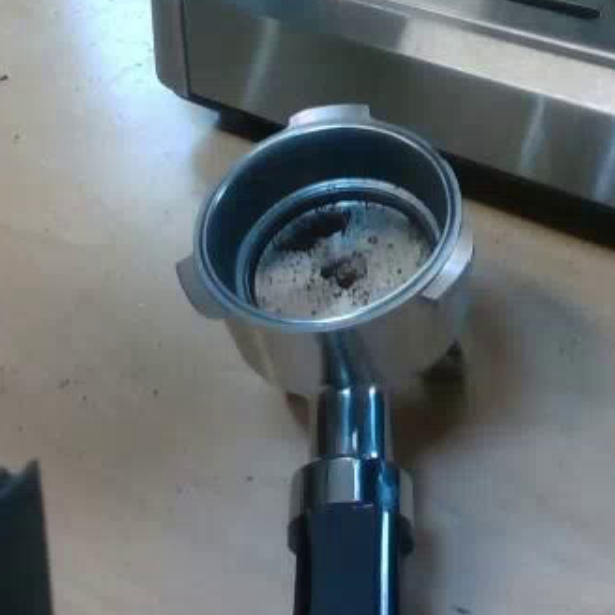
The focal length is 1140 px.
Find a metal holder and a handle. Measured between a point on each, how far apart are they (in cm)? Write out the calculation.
Metal holder: pixel (344, 207), depth ~ 27.5 cm
Handle: pixel (347, 544), depth ~ 22.5 cm
Gap across the image ~ 6.9 cm
Depth gap = 27.5 - 22.5 = 5.0 cm
Distance = sqrt(gap across the image**2 + depth gap**2) = sqrt(6.9**2 + 5.0**2) = 8.5 cm
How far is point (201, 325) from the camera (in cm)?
32.4
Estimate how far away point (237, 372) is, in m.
0.309
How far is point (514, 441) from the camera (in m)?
0.277
